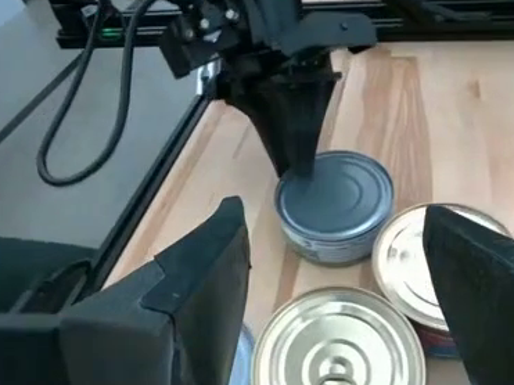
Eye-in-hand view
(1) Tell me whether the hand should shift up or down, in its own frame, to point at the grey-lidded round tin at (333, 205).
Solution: down
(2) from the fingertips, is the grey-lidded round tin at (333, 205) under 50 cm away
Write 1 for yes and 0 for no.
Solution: 1
